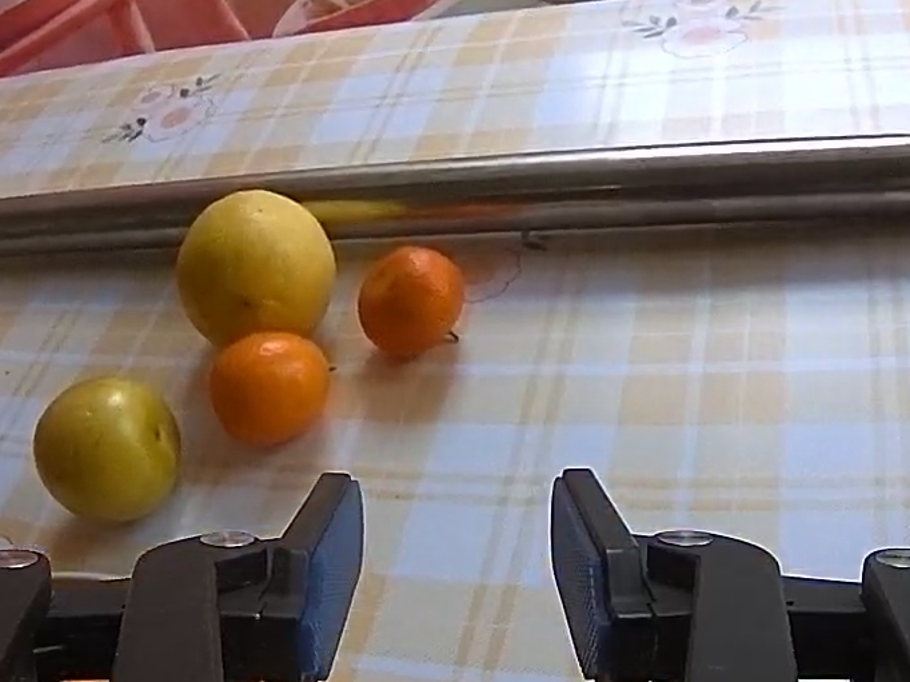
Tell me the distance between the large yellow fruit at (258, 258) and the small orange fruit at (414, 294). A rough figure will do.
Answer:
2 inches.
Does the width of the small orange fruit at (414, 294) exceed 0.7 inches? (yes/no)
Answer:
Yes.
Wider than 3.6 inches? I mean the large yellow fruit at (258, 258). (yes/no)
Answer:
No.
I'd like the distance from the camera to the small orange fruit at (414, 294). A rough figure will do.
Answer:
12 inches.
